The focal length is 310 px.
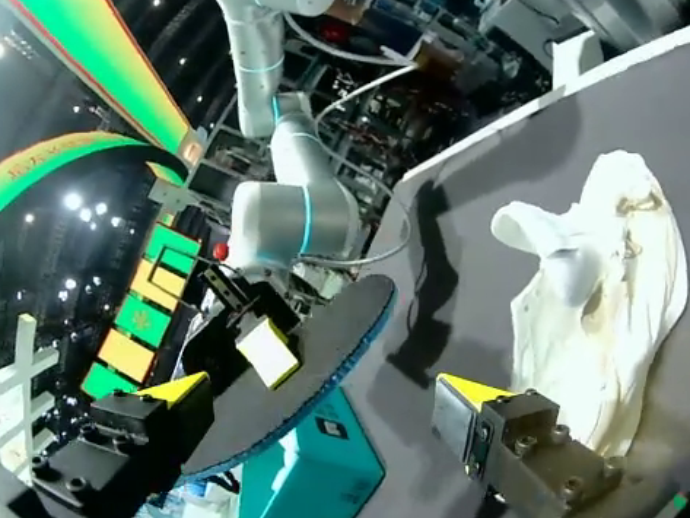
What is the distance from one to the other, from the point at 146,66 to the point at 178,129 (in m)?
1.799

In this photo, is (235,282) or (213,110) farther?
(213,110)

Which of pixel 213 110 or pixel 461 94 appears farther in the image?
pixel 213 110

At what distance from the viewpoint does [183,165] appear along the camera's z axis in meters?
5.280

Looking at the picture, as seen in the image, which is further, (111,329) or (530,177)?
(111,329)

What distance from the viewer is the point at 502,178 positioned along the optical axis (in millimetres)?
442

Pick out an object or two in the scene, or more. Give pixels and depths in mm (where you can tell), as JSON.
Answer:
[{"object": "insole", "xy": [305, 374], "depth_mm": 138}, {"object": "shoe", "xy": [610, 286]}]

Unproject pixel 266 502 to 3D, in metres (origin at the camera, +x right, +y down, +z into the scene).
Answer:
(-0.169, 0.533, 0.504)

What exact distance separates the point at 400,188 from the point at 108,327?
23.550 feet

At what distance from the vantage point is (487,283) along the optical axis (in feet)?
1.268

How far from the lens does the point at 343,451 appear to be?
396 millimetres

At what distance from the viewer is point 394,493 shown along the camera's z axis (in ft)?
1.080

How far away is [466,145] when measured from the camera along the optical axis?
624 mm

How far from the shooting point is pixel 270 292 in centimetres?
24.6

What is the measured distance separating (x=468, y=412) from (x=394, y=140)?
2755mm

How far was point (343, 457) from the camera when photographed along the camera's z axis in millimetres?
379

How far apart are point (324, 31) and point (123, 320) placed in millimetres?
6660

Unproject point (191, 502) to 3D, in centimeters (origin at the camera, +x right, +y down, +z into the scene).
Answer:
(-254.4, 408.6, 348.2)
